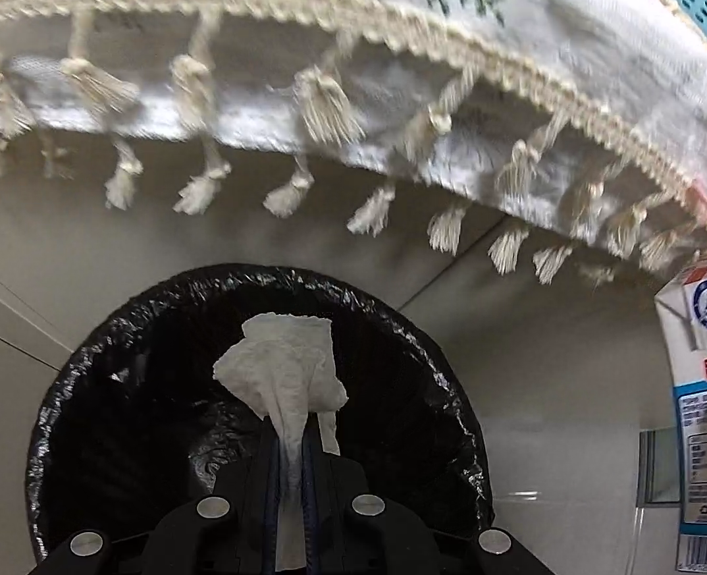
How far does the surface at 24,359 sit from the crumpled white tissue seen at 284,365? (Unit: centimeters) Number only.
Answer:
55.1
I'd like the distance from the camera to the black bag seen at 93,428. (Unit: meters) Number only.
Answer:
0.191
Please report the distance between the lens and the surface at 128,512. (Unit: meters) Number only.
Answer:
0.229
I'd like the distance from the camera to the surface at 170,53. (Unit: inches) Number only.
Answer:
3.1
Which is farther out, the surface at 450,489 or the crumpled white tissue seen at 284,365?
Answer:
surface at 450,489
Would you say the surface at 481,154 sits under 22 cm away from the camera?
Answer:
yes
